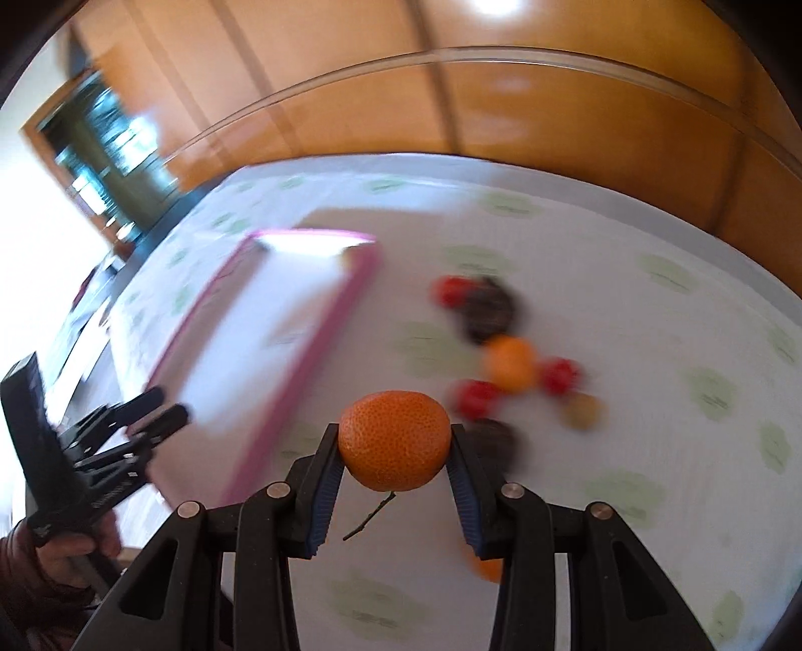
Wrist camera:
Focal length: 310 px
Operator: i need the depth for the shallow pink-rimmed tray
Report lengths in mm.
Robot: 276
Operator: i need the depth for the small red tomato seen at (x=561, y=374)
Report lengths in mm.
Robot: 175
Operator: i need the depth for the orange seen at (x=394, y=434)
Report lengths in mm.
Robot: 98
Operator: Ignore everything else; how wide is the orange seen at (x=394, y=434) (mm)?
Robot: 39
